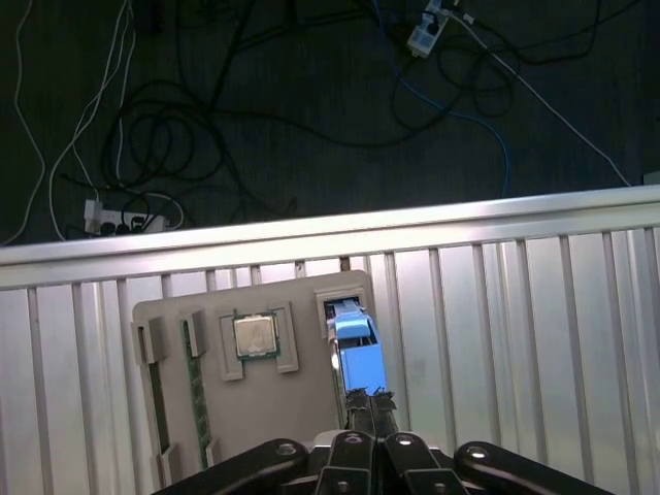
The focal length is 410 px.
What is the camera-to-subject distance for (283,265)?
360 mm

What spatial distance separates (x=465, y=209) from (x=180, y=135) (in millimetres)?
1024

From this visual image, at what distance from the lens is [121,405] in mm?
353

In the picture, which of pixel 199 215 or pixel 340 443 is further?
pixel 199 215

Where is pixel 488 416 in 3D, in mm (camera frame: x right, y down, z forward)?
(140, 145, 359)

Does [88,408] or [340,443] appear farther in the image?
[88,408]

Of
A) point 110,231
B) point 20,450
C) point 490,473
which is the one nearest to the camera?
point 490,473

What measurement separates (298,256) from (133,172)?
39.43 inches

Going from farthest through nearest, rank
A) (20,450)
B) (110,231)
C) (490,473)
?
(110,231) → (20,450) → (490,473)

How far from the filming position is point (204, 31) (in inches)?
46.44

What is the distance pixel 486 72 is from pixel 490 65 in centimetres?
2.5

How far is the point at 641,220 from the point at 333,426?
0.332 meters

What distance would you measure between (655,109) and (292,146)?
1071mm

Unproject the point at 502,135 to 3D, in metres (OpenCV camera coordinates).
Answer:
(0.504, -0.340, 1.180)

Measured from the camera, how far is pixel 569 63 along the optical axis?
3.894 ft

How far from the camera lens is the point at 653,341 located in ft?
1.186

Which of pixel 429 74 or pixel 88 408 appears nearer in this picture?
pixel 88 408

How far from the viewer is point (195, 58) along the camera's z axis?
46.38 inches

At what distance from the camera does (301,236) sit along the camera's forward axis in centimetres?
36.1

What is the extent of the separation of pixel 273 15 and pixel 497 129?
2.398ft

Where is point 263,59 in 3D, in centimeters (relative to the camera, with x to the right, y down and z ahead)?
(-19.2, -56.0, 117.6)

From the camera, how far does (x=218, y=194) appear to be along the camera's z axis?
45.86 inches

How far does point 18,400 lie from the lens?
0.352m
